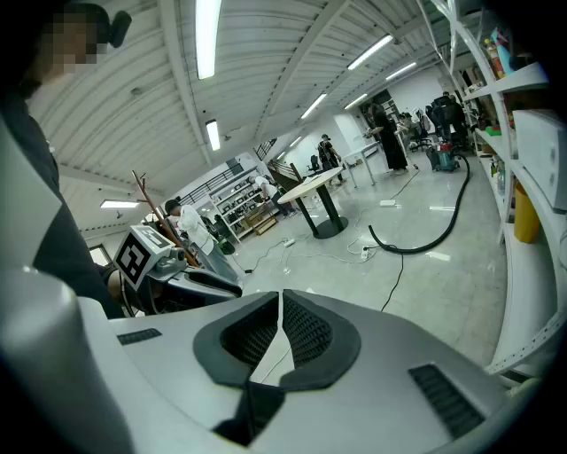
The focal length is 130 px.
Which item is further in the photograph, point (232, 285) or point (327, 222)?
point (327, 222)

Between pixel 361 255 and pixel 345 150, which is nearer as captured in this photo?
pixel 361 255

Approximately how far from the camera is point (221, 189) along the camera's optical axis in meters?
4.222

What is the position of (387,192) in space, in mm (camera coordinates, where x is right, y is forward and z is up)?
(1808, 1901, 538)

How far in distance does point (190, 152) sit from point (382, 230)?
421.6cm

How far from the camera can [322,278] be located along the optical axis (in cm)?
125.0

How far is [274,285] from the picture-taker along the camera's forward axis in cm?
155.9

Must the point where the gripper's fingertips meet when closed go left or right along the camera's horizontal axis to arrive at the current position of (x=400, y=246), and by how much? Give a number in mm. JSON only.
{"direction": "right", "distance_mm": 1107}

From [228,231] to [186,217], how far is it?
3036 millimetres

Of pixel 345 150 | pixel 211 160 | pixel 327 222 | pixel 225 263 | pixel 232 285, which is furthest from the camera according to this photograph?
pixel 345 150

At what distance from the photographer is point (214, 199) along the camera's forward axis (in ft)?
13.712

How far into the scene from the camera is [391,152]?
2.059 metres

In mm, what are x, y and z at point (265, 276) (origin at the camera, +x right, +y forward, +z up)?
(-223, 1826, -733)

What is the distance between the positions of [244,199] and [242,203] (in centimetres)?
20.4

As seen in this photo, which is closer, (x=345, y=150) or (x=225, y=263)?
(x=225, y=263)

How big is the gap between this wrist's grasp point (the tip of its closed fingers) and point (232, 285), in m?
0.146

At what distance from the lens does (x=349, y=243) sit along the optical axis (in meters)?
1.473

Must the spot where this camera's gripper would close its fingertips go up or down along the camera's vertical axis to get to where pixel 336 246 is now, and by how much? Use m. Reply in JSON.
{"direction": "down", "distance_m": 0.221}

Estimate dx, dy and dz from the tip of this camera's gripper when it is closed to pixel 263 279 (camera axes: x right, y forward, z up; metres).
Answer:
(-0.236, 1.668, -0.712)

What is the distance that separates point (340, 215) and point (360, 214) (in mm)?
364

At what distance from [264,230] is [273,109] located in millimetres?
3336

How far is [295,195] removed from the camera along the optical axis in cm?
149.3

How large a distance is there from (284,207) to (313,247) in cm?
245.1

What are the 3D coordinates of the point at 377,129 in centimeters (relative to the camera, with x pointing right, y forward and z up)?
(185.6, 192.5, 181.6)

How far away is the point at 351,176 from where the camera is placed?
2.883 m

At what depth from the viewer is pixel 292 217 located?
3.607m

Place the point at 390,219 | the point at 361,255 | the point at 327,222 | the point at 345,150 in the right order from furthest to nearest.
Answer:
the point at 345,150 → the point at 327,222 → the point at 390,219 → the point at 361,255
